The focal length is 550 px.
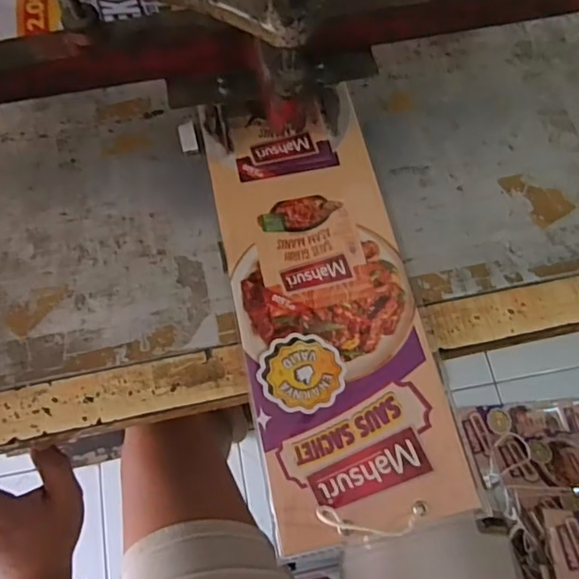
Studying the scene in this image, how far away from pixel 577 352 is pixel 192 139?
1.225m

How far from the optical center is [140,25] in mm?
367

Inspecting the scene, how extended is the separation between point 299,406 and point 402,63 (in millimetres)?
305

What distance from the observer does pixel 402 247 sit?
40.4 cm

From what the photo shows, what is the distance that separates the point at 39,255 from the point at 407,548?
410 mm

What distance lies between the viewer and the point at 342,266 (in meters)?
0.395

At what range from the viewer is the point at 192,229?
409 millimetres

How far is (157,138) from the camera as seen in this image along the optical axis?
1.436ft

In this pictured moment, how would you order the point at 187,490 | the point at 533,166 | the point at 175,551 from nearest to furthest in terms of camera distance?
the point at 533,166 → the point at 175,551 → the point at 187,490

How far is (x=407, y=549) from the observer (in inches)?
20.18

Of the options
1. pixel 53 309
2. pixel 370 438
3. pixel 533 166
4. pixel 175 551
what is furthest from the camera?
pixel 175 551

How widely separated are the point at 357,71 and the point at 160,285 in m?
0.215

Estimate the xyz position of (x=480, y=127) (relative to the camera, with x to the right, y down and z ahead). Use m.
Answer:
(0.155, -0.131, 0.446)

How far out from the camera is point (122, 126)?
0.444m

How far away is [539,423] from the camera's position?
1260mm

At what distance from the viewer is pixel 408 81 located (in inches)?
18.31

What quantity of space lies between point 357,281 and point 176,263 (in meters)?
0.130

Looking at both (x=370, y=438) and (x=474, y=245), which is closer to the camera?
(x=370, y=438)

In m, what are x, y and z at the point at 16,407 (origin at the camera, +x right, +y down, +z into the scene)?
(-0.180, 0.078, 0.364)

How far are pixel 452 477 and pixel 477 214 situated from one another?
193mm

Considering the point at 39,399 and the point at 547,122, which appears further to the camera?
the point at 547,122

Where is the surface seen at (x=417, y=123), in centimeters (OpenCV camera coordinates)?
(10.5, -13.5, 44.9)

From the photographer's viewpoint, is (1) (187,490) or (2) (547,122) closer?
(2) (547,122)
